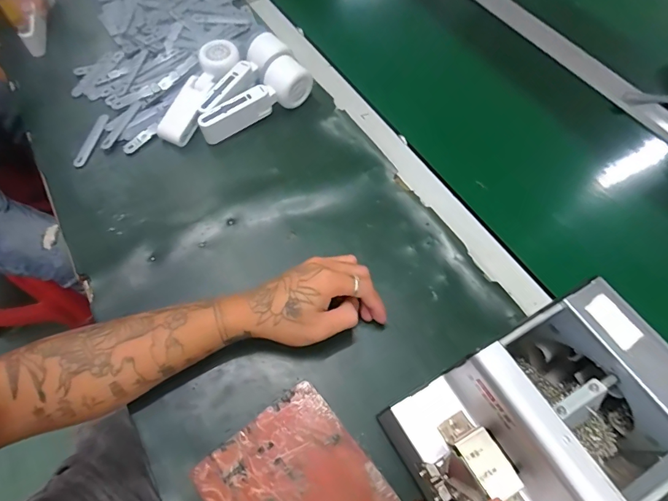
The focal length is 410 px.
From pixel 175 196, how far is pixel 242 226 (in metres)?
0.099

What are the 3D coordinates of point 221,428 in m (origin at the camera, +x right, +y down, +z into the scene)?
(-0.112, 0.176, 0.398)

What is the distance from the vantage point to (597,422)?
0.347 meters

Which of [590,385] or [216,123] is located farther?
[216,123]

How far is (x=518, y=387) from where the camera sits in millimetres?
290

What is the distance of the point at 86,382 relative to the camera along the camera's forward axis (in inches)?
13.69

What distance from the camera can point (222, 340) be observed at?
1.286 feet

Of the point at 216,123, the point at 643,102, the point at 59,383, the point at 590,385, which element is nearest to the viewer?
the point at 590,385

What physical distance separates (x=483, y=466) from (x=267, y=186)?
0.378m

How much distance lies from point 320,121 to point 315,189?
113mm

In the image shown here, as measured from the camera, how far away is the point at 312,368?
430 millimetres

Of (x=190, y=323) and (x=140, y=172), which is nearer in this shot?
(x=190, y=323)

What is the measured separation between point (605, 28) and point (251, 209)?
0.872 meters

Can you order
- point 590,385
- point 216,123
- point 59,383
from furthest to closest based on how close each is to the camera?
1. point 216,123
2. point 59,383
3. point 590,385

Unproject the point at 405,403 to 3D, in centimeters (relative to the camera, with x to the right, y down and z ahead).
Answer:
(5.7, 12.4, 34.1)

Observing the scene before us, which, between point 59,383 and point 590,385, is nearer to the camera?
point 590,385

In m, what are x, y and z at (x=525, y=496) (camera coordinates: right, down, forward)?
(0.138, 0.180, 0.317)

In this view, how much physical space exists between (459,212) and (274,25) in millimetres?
538

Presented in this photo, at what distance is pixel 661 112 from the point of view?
2.078 feet

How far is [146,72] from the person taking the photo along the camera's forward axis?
592 millimetres

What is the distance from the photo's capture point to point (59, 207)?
0.488 m

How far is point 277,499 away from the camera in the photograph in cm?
33.6

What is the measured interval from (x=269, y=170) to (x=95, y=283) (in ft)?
0.834
